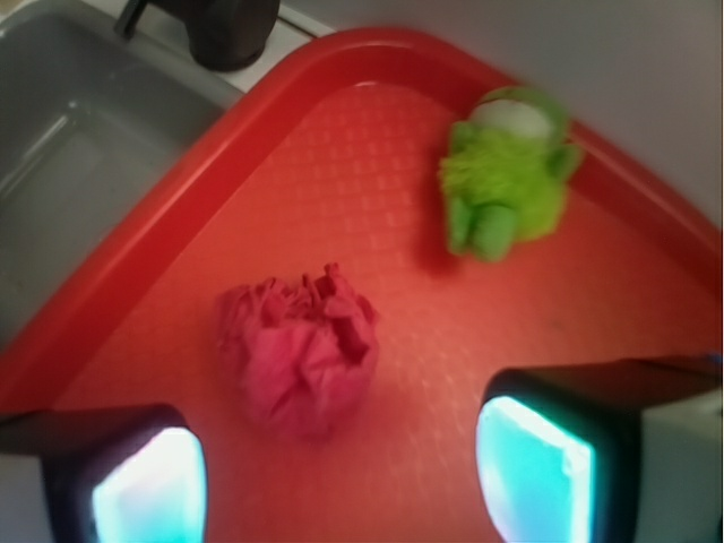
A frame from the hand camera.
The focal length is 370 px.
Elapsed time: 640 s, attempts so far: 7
Prompt: What's the length of the vector from the ball at x=300, y=356 to the green plush toy at x=506, y=177?
Response: approx 8.6 cm

Prompt: Estimate the extra distance from the camera to pixel x=627, y=293 compared with pixel x=479, y=201.
Response: It's 2.2 cm farther away.

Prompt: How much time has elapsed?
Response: 640 s

Prompt: is the camera less than 30 cm away from the green plush toy at x=506, y=177
Reply YES or NO.
Response: YES.

Prompt: How far does the camera sit from the ball at x=300, y=356?
Response: Around 8.7 cm.

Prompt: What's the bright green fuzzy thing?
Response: A small plush toy

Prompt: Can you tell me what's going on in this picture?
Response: A red textured tray holds a crumpled pinkish-red item and a fuzzy green toy. Two gripper fingers with glowing bluish-green tips reach in from the bottom corners. A grey bin sits beside the tray at the upper left.

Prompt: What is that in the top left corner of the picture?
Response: A grey plastic bin

